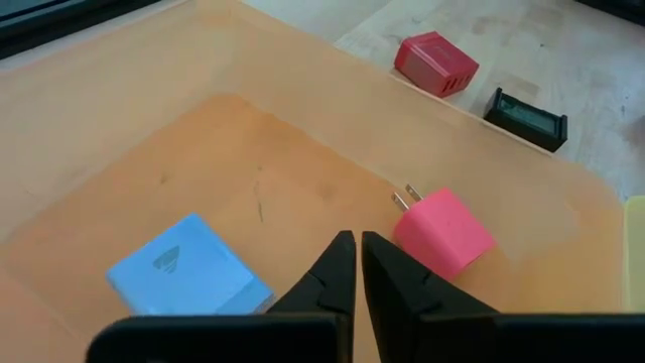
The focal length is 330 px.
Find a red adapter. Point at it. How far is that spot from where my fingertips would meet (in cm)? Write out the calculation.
Where the fingertips would meet: at (355, 242), depth: about 11.0 cm
Red adapter: at (430, 61), depth: about 27.1 cm
Ahead = object depth - fingertip depth = 27.1 - 11.0 = 16.1 cm
Right of the fingertips: about 7.8 cm
Down from the fingertips: about -12.3 cm
Total distance = sqrt(ahead^2 + right^2 + down^2) = sqrt(16.1^2 + 7.8^2 + (-12.3)^2) = 21.7 cm
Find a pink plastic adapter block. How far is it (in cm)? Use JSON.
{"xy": [441, 236], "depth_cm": 16.2}
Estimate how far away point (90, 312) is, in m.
0.15
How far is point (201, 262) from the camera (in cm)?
14.1
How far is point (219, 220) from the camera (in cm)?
18.6
